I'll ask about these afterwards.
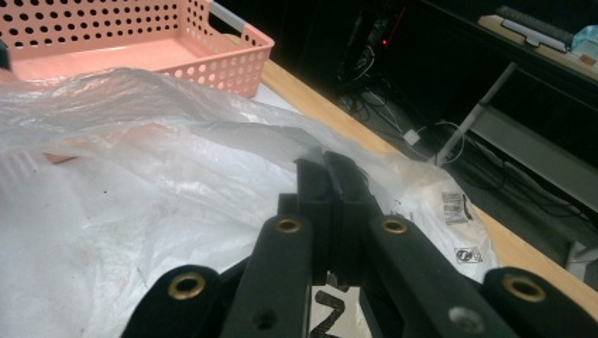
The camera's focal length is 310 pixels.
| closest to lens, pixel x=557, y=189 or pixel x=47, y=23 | Pixel x=47, y=23 |
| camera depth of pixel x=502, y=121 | 4.6 feet |
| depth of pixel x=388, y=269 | 0.2 feet |
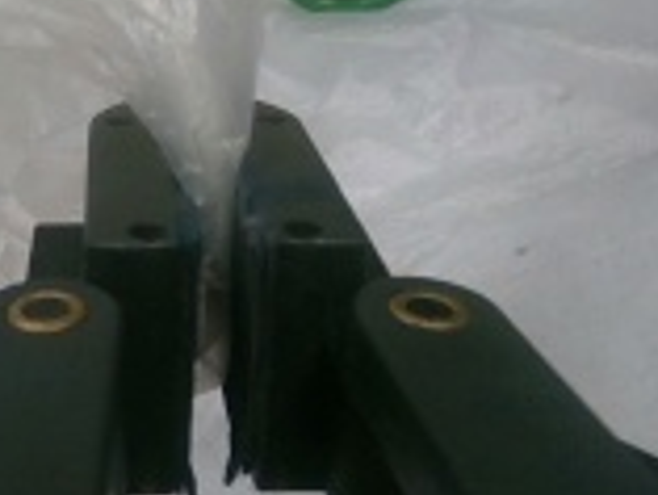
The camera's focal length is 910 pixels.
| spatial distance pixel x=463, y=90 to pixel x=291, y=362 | 0.5 feet |
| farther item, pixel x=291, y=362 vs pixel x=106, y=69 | Pixel x=106, y=69 |
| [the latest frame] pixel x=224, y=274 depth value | 0.3 feet |
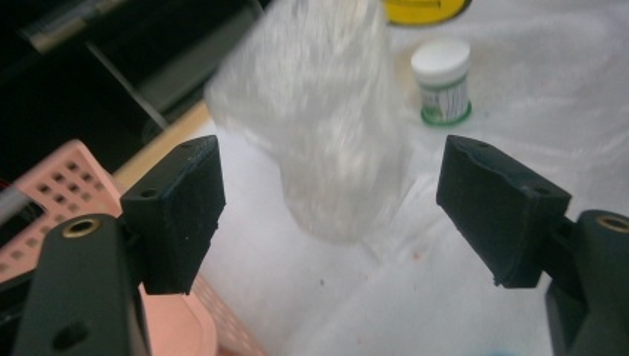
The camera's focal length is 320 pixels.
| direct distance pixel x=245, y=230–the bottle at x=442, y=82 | 0.6 feet |
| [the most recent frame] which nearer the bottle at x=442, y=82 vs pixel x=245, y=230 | The bottle at x=442, y=82 |
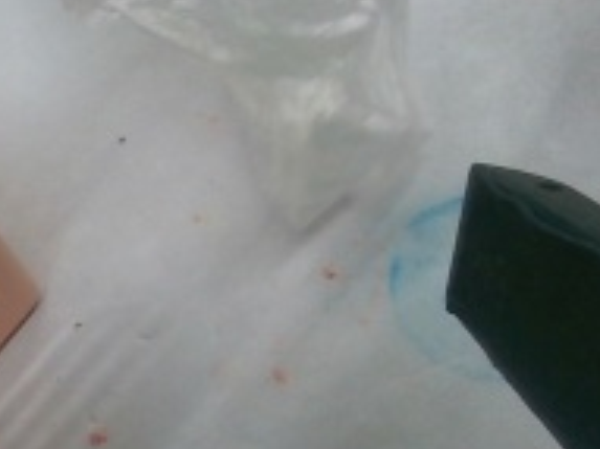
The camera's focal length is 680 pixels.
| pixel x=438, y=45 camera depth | 0.7 feet |
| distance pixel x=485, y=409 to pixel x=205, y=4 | 0.5 feet |
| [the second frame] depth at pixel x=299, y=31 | 0.8 feet |
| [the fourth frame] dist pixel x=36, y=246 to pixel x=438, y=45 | 0.4 feet |
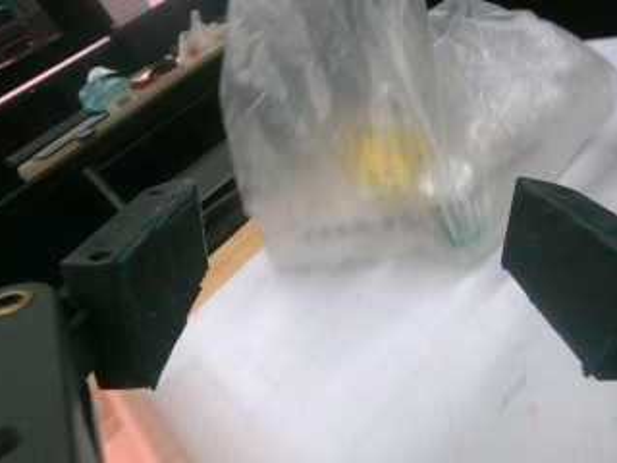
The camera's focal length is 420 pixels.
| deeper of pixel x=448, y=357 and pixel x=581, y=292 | Pixel x=448, y=357 |
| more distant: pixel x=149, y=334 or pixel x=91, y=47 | Pixel x=91, y=47 |
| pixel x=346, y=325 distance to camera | 1.0 feet |
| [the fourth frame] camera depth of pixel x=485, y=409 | 0.5 feet |
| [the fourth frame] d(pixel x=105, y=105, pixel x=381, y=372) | 0.4 feet |
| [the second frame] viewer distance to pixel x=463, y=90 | 0.7 feet |
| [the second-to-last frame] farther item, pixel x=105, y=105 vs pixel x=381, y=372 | Pixel x=105, y=105 |
